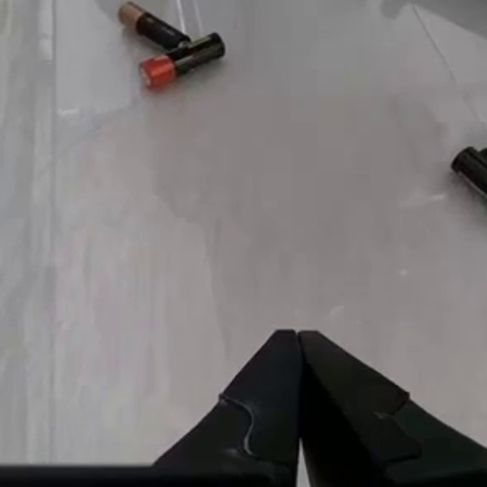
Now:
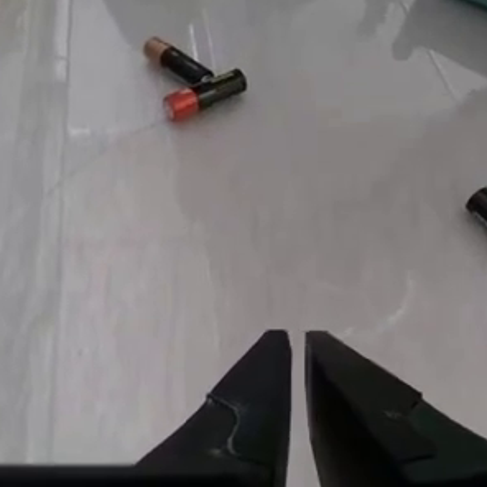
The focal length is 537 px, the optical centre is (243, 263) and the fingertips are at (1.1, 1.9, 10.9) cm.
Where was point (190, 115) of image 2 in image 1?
[167, 83]
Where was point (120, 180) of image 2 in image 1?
[110, 158]
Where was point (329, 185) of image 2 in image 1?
[311, 149]
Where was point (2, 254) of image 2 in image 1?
out of view
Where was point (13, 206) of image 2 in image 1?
[3, 188]
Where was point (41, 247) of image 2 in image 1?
[32, 228]
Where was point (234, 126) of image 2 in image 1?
[213, 92]
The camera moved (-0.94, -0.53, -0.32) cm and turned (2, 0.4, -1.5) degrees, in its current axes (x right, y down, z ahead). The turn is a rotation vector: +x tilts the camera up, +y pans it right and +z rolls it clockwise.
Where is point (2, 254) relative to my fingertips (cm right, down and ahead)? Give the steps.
Match in image 1: out of view, so can't triangulate
Depth: about 24.3 cm
Right of the camera = (x - centre x) * depth / focal length = (2 - 243) * 24.3 / 537 = -10.9 cm
Down from the camera = (y - centre y) * depth / focal length = (254 - 263) * 24.3 / 537 = -0.4 cm
Offset = (right, down, depth) - fingertips = (-10.9, -0.4, 24.3) - (1.1, 1.9, 10.9) = (-12.0, -2.3, 13.4) cm
Between the fingers? no
